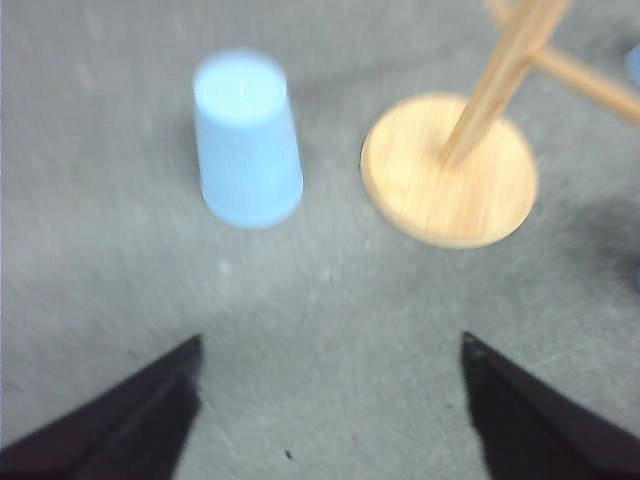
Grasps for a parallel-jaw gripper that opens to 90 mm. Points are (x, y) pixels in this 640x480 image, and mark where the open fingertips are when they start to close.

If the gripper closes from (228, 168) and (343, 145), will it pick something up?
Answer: No

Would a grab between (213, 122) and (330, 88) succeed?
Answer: No

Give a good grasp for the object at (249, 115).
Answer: [[182, 135], [307, 124]]

